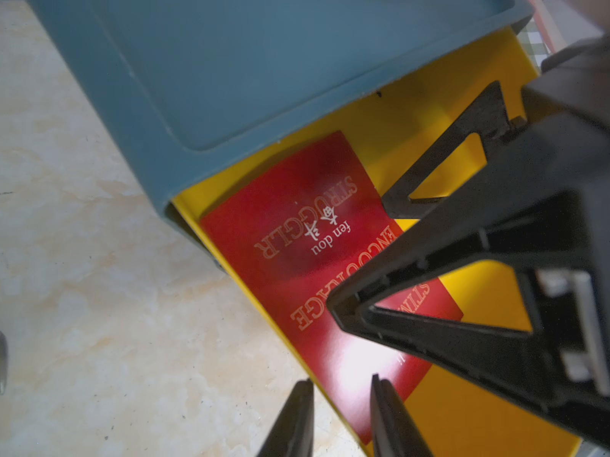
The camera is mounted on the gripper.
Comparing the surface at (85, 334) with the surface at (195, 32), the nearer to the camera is the surface at (195, 32).
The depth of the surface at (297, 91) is 9 cm.
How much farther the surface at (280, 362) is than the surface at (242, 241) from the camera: 14 cm.
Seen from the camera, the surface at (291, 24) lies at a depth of 10 cm.
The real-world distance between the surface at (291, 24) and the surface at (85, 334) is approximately 29 cm.
